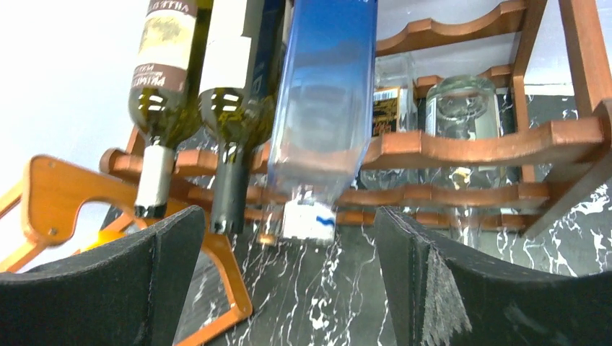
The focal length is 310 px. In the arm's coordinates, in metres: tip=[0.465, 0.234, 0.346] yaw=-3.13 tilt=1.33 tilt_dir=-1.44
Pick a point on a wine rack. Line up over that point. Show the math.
Wine rack: at (566, 143)
Going straight down, the gripper lands at: (319, 230)
Gap right in the image: about 0.135 m
Gap up in the image: about 0.038 m
Image right, in the arm's axes = (cos(yaw), sin(yaw)) = (cos(-3.13), sin(-3.13)) = (-1.000, -0.012)
Image up, in the arm's axes = (-sin(yaw), cos(yaw)) = (0.012, -1.000)
Move = gap right * image right + gap up * image up = 0.135 * (-1.000, -0.012) + 0.038 * (0.012, -1.000) = (-0.135, -0.040) m
New position = tip + move = (0.465, 0.234) + (-0.135, -0.040) = (0.330, 0.194) m
Length of the move = sqrt((-0.135)^2 + (-0.040)^2) = 0.141 m
Lined up before moving (within 0.02 m)? 0.141 >= 0.02, so no
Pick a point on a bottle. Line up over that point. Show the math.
Bottle: at (162, 102)
Going straight down, the gripper lands at: (319, 230)
Gap right in the image: about -0.157 m
Gap up in the image: about 0.144 m
Image right, in the arm's axes = (cos(yaw), sin(yaw)) = (cos(-3.13), sin(-3.13)) = (-1.000, -0.012)
Image up, in the arm's axes = (-sin(yaw), cos(yaw)) = (0.012, -1.000)
Move = gap right * image right + gap up * image up = -0.157 * (-1.000, -0.012) + 0.144 * (0.012, -1.000) = (0.159, -0.142) m
New position = tip + move = (0.465, 0.234) + (0.159, -0.142) = (0.624, 0.092) m
Length of the move = sqrt(0.159^2 + (-0.142)^2) = 0.213 m
Lined up before moving (within 0.02 m)? 0.213 >= 0.02, so no
